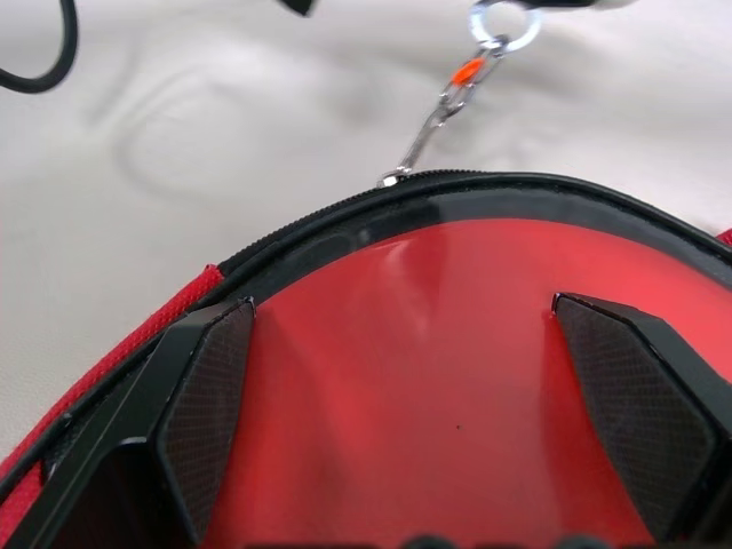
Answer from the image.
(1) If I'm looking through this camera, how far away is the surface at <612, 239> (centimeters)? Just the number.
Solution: 11.9
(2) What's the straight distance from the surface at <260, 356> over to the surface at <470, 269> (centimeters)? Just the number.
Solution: 5.4
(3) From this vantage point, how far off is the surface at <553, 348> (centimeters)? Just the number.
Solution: 10.1
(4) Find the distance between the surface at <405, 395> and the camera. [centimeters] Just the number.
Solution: 9.4
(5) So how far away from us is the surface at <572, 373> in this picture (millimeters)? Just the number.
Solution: 98
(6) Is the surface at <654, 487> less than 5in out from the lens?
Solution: yep
